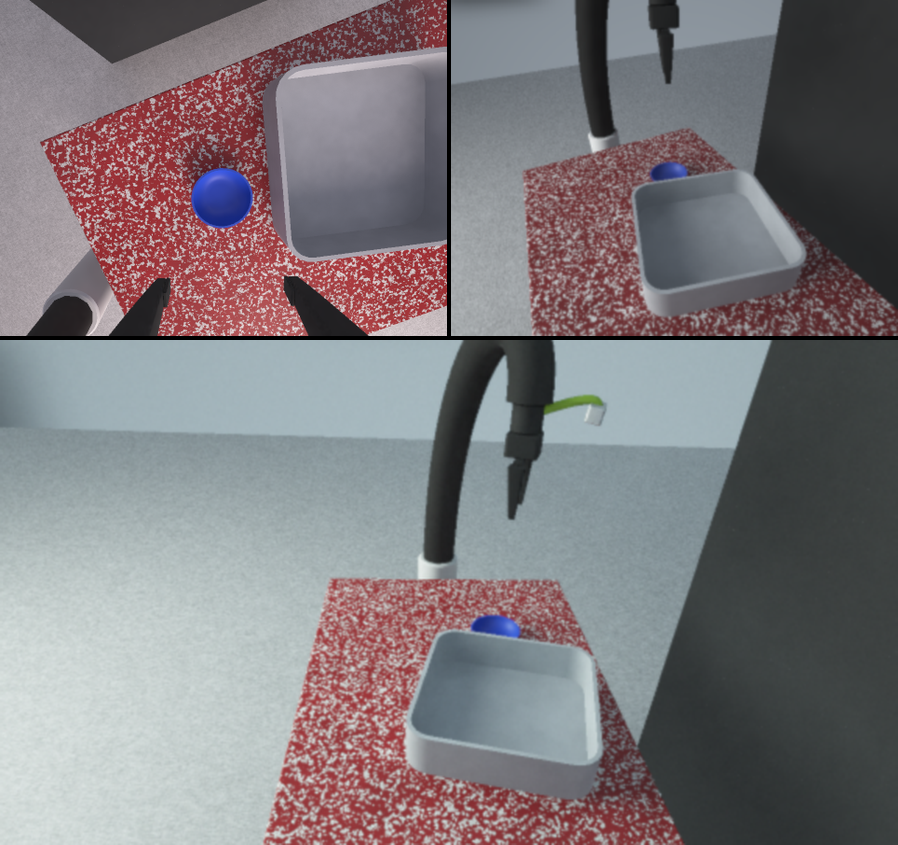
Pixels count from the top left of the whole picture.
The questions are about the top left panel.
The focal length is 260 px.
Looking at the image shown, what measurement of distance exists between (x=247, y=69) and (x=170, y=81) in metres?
0.835

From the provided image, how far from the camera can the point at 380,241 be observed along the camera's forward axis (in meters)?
0.401

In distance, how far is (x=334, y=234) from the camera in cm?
43.4

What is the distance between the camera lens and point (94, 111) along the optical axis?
112.3 centimetres

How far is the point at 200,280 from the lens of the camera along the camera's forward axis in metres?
0.429

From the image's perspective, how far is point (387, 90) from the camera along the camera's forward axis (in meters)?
0.411

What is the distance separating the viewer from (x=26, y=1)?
1.027 m

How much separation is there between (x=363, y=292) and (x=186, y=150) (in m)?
0.381

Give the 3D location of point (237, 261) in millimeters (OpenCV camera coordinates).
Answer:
(23, 153, 431)

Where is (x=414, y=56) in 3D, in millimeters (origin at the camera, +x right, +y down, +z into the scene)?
(237, -139, 349)

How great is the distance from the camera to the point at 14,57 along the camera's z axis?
1052 millimetres

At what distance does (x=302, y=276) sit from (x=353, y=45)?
0.366m

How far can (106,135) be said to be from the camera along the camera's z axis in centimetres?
37.8

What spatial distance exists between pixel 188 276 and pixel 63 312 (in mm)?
186

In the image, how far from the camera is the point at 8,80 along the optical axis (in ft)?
3.487

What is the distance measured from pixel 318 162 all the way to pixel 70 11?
0.694m

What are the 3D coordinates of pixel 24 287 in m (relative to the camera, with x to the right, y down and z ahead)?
(-0.977, 0.589, 1.207)
